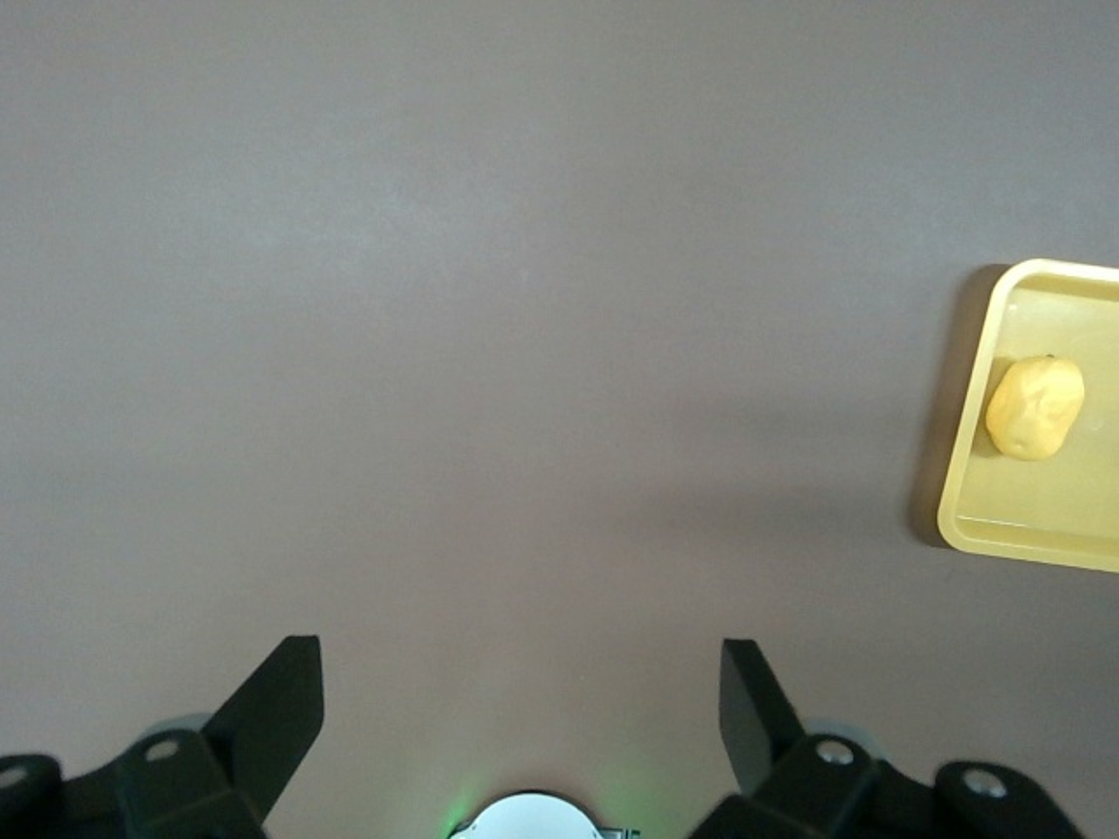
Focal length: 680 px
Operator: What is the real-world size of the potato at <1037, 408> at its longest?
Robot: About 90 mm, I think.
